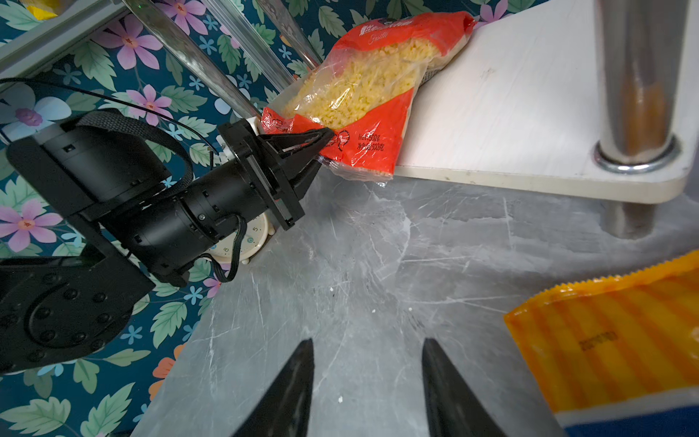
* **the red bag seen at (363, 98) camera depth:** 26.4 centimetres
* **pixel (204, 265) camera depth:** 52.1 centimetres
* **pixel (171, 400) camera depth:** 35.8 centimetres
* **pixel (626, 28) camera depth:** 8.2 centimetres
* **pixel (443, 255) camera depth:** 22.9 centimetres
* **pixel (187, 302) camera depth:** 49.6 centimetres
